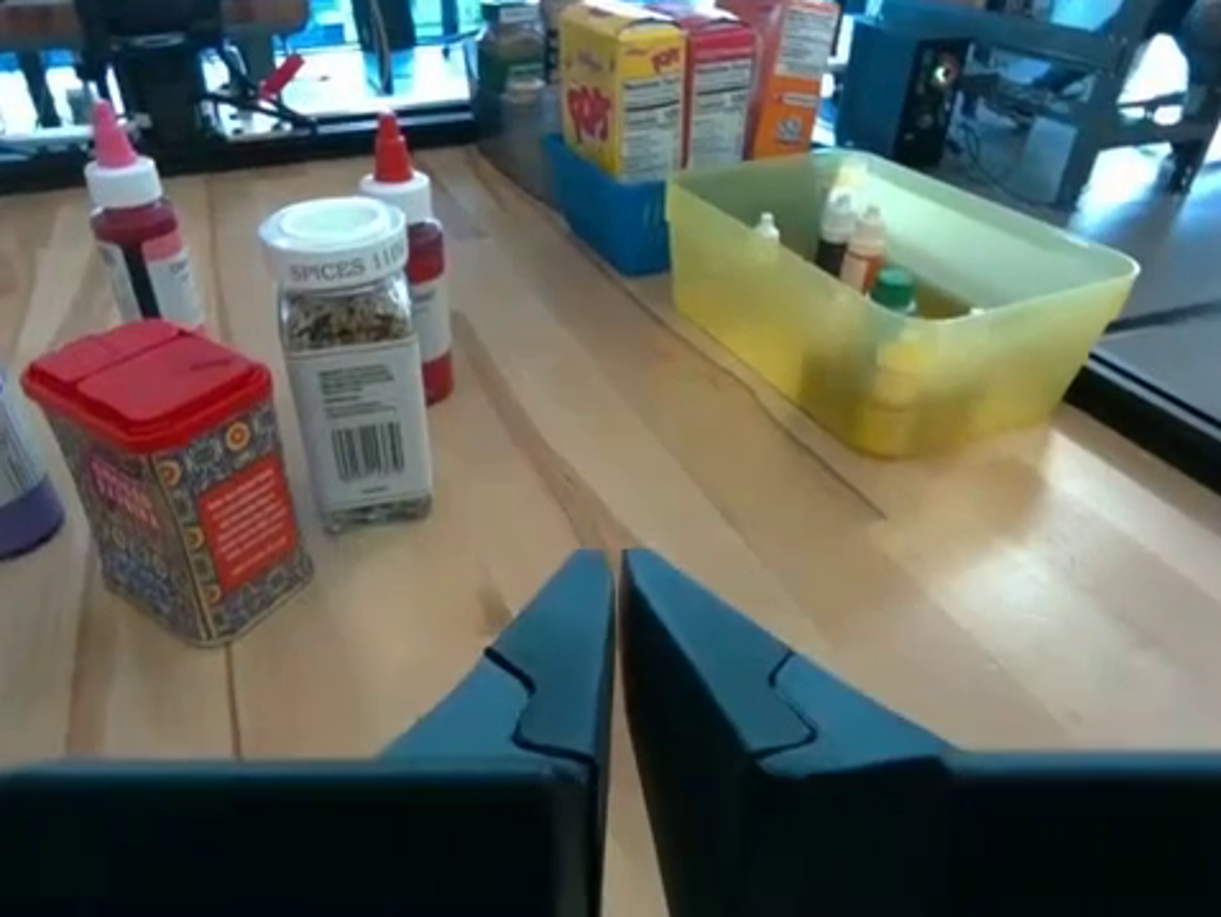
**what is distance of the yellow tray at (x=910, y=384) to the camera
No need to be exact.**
31 centimetres

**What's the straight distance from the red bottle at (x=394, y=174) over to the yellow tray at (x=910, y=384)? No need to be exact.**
21 centimetres

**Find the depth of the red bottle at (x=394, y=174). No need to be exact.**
32 centimetres

